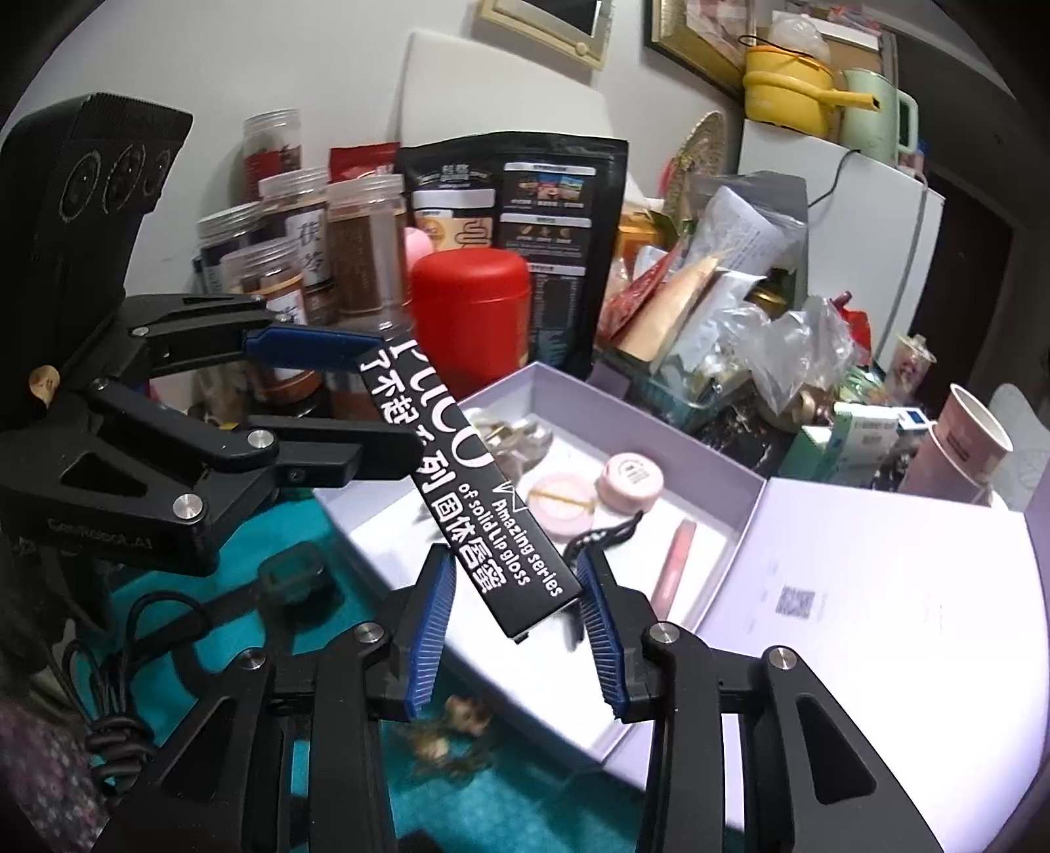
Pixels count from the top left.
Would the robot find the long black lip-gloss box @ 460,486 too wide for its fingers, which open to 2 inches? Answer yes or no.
No
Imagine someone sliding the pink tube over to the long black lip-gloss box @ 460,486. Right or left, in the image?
Left
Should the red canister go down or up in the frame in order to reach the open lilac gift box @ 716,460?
Down
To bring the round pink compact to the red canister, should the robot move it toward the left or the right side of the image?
Left
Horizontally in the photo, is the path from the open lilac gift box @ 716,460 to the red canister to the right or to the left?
Left
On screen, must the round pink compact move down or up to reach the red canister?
Up
